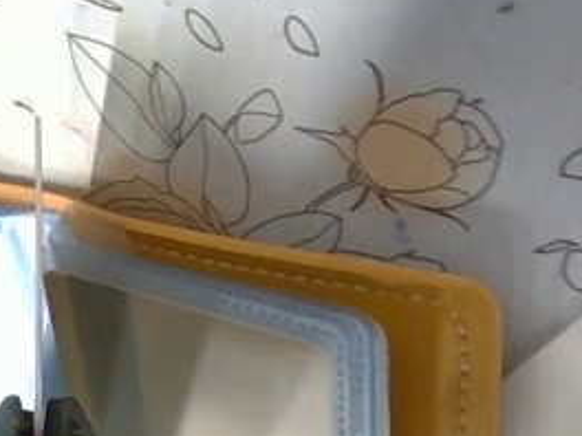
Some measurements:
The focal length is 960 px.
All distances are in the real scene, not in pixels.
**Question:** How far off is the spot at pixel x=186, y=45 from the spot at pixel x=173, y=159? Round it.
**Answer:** The segment joining the spot at pixel x=173, y=159 and the spot at pixel x=186, y=45 has a length of 2 centimetres.

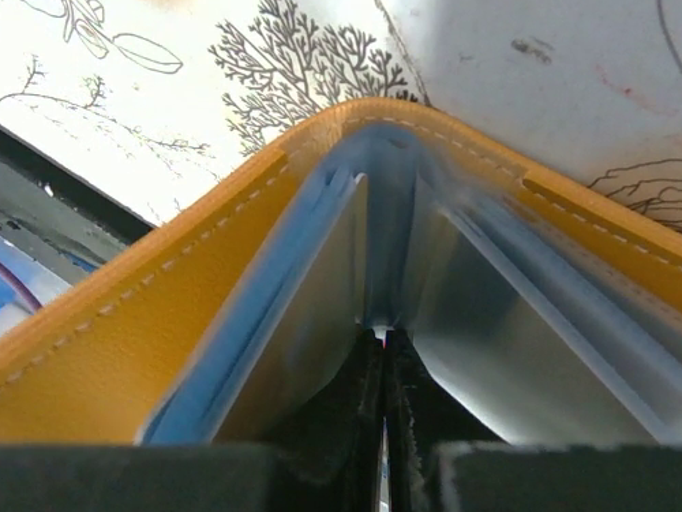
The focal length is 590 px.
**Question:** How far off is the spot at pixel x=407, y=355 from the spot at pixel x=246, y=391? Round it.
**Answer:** The segment joining the spot at pixel x=246, y=391 and the spot at pixel x=407, y=355 has a length of 5 centimetres.

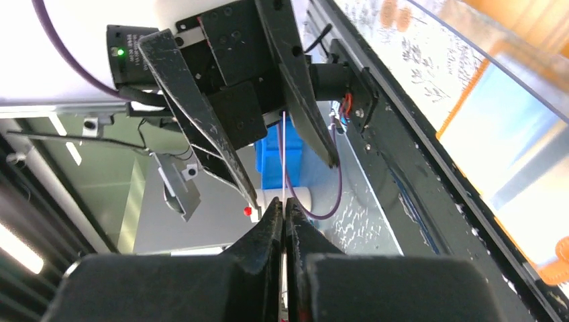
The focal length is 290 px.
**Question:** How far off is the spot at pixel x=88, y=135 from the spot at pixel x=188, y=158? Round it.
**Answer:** The segment joining the spot at pixel x=188, y=158 and the spot at pixel x=88, y=135 has a length of 28 centimetres.

